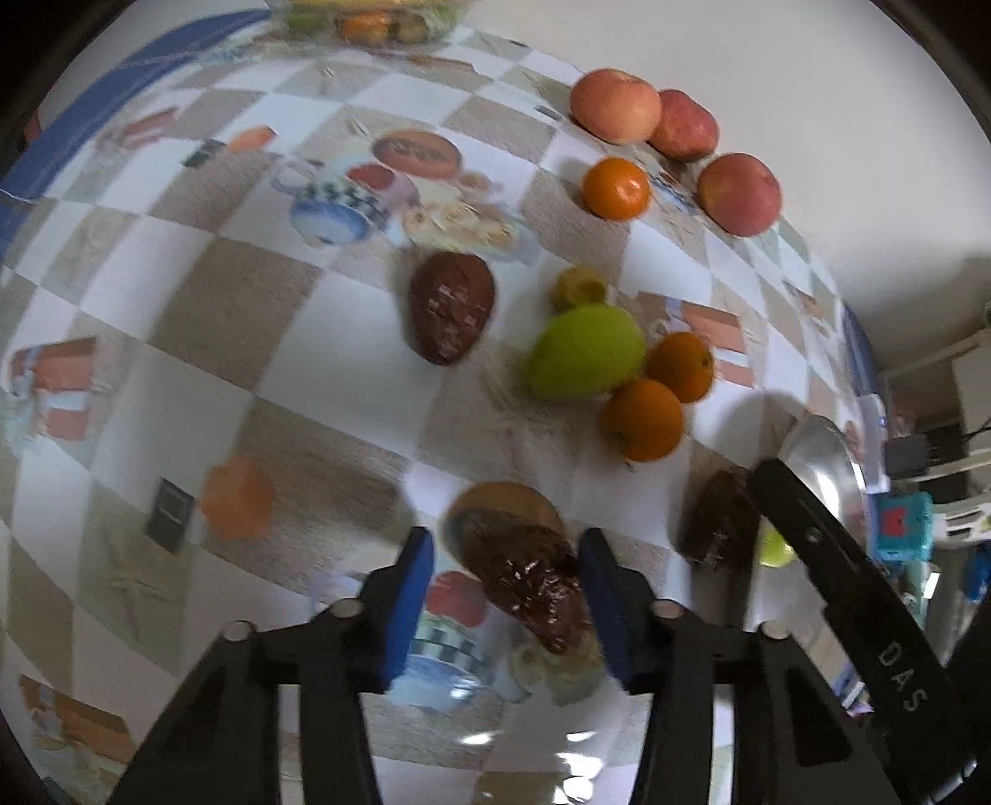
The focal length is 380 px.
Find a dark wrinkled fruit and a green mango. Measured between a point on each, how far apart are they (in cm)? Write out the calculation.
Dark wrinkled fruit: pixel (452, 289), depth ≈ 13.0 cm
Green mango: pixel (593, 347), depth ≈ 13.7 cm
Offset in the image plane ≈ 5.6 cm
Depth offset = 13.7 − 13.0 = 0.7 cm
Straight-line distance = √(offset in the image plane² + depth offset²) = √(5.6² + 0.7²) = 5.6 cm
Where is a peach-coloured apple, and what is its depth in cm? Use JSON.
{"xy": [737, 191], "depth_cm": 21.4}
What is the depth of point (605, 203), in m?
0.177
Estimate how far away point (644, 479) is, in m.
0.174
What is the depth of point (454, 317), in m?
0.131
